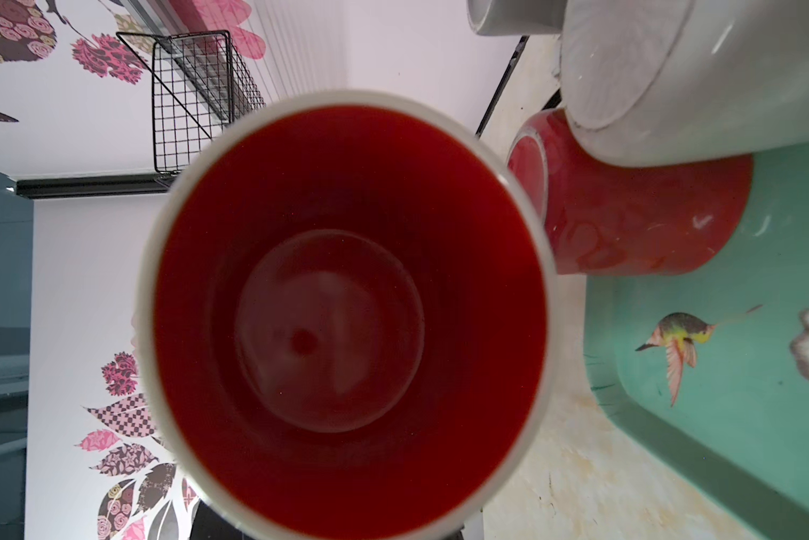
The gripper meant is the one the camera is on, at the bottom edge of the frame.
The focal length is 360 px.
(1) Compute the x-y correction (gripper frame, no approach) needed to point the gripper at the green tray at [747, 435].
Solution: right by 17.6 cm; down by 3.8 cm
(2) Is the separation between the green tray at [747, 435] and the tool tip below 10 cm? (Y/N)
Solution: N
